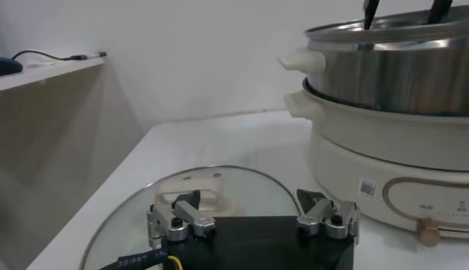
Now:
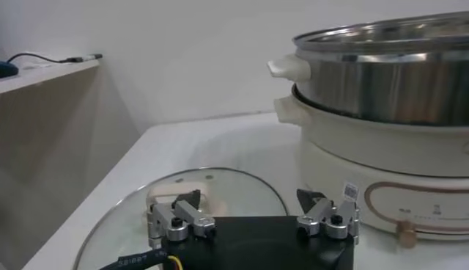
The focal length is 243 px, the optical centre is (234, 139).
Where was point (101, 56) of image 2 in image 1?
[105, 54]
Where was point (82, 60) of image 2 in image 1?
[86, 58]
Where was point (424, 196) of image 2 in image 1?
[448, 192]
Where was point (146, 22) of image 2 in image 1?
[151, 19]
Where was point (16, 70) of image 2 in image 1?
[20, 67]
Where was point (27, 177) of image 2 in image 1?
[30, 177]
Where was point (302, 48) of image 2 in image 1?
[315, 40]
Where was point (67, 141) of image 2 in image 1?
[70, 140]
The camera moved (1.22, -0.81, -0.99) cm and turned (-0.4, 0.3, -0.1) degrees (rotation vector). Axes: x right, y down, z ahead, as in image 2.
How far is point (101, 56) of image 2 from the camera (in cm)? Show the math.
Match in image 1: (105, 54)
Lens distortion: small
Corrected for the turn = (105, 54) rotated by (0.4, -0.3, 0.1) degrees = (103, 52)
Shift in y = 52 - 56 = -4 px, too small to triangulate
Estimated depth ~ 65.0 cm
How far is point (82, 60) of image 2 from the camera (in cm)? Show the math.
Match in image 1: (86, 58)
Lens distortion: small
Corrected for the turn = (86, 58) rotated by (0.4, -0.3, 0.1) degrees = (84, 56)
Shift in y = 56 - 60 = -4 px, too small to triangulate
Estimated depth ~ 59.7 cm
